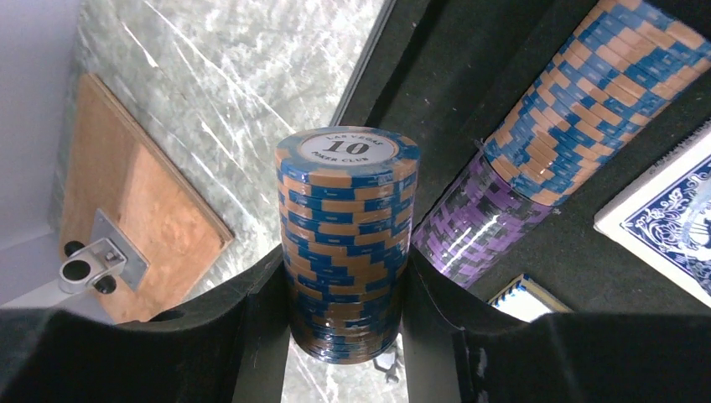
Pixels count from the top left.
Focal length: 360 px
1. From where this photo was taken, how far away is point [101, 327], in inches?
~1.6 inches
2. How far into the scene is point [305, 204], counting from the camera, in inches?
~3.7 inches
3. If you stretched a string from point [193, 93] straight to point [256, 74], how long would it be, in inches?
~3.1 inches
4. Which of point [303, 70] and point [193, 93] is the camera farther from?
point [193, 93]
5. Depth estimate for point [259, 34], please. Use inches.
~9.9 inches
